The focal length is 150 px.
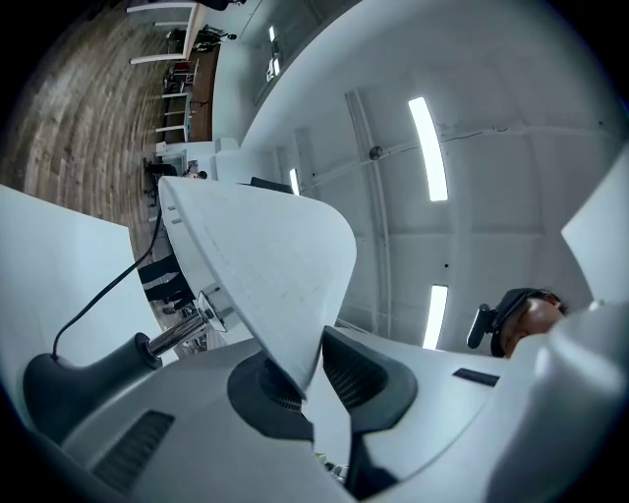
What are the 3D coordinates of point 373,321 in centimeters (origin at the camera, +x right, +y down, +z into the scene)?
(126.3, 152.0, 298.3)

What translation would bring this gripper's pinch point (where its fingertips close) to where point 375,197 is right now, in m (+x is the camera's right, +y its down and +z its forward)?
(1.067, -1.053, 2.386)

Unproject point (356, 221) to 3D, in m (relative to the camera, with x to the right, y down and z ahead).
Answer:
(0.805, -0.639, 2.921)

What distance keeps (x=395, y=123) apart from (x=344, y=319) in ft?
14.716

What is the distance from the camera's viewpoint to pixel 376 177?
2278mm

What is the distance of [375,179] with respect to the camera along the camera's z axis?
7.800 ft

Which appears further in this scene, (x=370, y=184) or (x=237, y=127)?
(x=237, y=127)

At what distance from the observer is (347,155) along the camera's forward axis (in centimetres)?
263.2

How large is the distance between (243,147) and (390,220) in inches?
165.53

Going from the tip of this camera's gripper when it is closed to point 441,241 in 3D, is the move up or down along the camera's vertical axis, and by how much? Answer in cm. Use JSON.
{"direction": "up", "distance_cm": 24.0}

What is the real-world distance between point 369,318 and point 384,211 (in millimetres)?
2367

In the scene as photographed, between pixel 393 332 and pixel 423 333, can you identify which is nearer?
pixel 423 333

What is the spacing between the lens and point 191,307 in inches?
95.12

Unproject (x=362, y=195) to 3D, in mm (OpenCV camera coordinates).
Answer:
(846, -1080, 2591)

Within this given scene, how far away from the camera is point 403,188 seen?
2.159 meters

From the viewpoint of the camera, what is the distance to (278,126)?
285.5 centimetres

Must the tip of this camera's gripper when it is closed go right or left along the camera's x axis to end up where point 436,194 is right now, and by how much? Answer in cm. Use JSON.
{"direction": "right", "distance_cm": 124.8}

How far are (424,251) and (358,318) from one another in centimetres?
219.2

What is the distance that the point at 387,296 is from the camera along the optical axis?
2719 mm

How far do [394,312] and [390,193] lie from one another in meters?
2.375

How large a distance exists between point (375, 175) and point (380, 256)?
1.510 metres

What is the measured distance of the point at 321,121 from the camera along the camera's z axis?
108.15 inches

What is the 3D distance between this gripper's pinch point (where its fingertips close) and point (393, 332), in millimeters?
3646

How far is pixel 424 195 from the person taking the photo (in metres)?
1.957

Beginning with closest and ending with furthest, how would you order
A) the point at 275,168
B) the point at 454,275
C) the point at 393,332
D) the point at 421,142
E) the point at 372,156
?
the point at 421,142 < the point at 372,156 < the point at 454,275 < the point at 393,332 < the point at 275,168

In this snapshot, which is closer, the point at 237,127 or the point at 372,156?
the point at 372,156

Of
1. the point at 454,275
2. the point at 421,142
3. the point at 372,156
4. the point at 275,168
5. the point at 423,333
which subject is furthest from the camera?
the point at 275,168
